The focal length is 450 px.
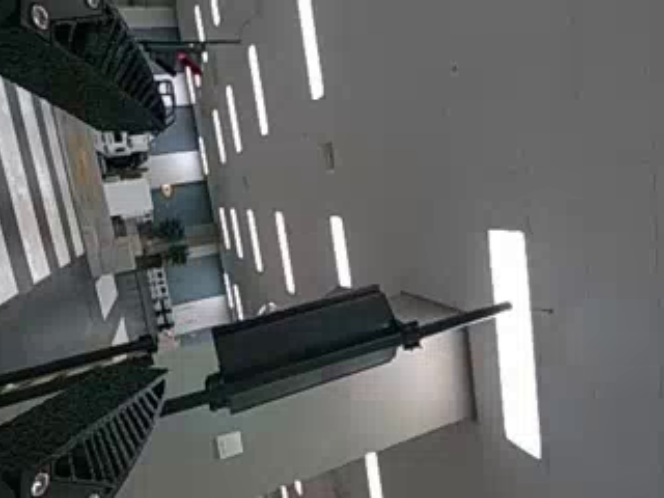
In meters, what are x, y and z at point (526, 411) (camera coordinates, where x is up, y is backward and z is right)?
(-0.855, -2.353, 1.016)

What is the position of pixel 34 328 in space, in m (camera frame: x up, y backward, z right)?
(-0.608, -3.404, -2.263)

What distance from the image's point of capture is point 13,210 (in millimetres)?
3469

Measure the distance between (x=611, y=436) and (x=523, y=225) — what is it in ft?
3.209

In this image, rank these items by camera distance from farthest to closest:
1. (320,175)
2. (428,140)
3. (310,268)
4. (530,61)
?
(310,268), (320,175), (428,140), (530,61)

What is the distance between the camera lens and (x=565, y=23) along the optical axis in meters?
1.727

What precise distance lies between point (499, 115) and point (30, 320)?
3482 mm

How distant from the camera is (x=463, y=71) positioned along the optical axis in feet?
7.797

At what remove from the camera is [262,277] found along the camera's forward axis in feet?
29.117

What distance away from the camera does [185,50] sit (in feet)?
20.156

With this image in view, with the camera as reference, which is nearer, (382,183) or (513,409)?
(513,409)

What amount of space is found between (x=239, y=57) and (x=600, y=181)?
6751 mm

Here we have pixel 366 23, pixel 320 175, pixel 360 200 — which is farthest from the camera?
pixel 320 175

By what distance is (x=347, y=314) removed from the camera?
1833mm

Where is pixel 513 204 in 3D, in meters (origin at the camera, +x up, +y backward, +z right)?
(0.219, -2.207, 0.890)

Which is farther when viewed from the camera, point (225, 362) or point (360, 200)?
point (360, 200)

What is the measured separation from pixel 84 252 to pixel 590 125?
5.867 m

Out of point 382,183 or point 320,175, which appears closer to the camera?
point 382,183

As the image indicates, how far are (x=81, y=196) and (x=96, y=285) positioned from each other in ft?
4.120

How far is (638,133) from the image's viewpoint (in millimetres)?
1537

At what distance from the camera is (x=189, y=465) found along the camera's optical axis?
2306 mm

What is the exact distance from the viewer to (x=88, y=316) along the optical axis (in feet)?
17.393

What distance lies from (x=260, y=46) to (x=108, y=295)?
4.408 m
